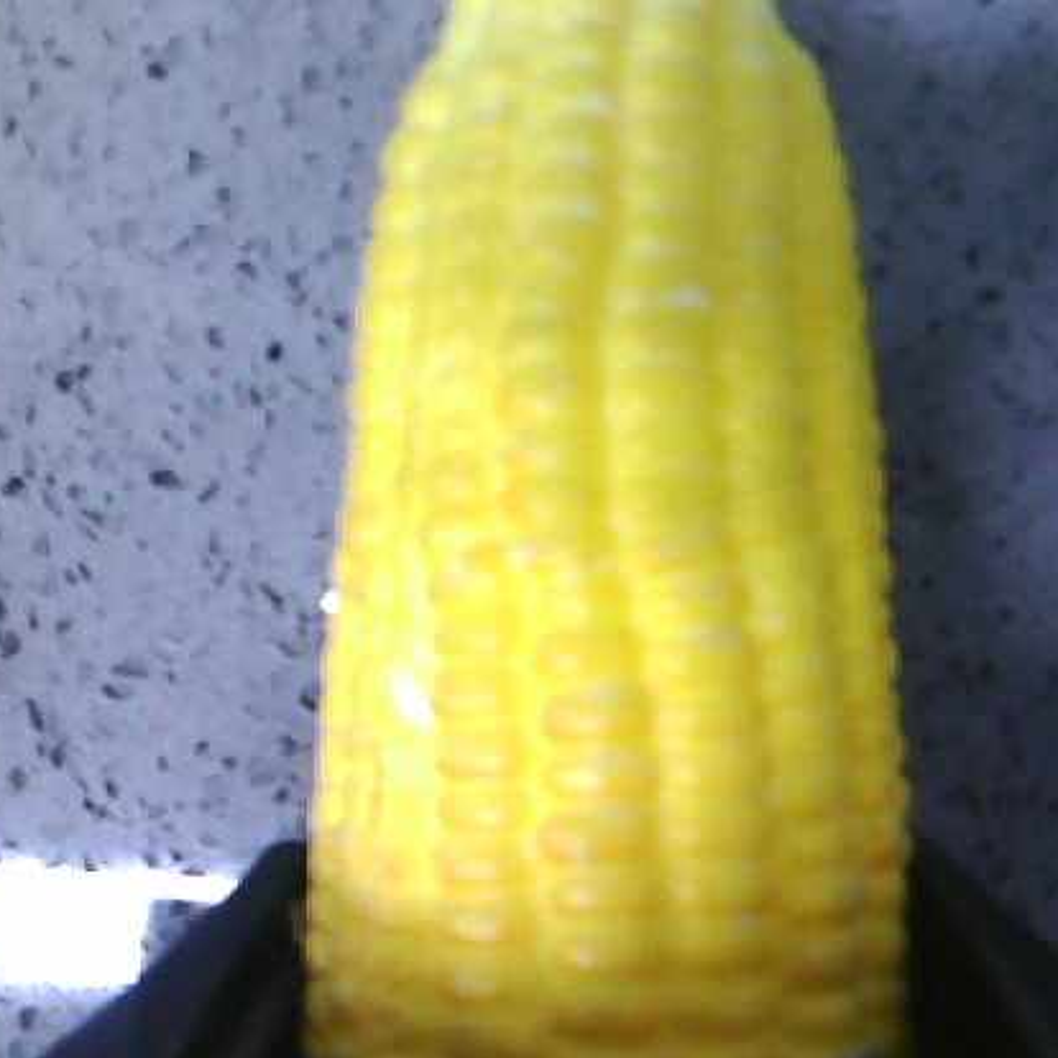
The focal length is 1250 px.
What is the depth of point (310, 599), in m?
0.132
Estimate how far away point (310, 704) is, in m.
0.132
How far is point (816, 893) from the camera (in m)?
0.084
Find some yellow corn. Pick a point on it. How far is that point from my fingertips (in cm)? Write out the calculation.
Where the fingertips would meet: pixel (601, 928), depth ≈ 11.7 cm
Yellow corn: pixel (609, 831), depth ≈ 8.0 cm
Ahead = object depth - fingertip depth = 8.0 - 11.7 = -3.7 cm
Right of the fingertips ≈ 0.0 cm
Down from the fingertips ≈ -1.6 cm
Straight-line distance = √(ahead² + right² + down²) = √((-3.7)² + 0.0² + (-1.6)²) = 4.0 cm
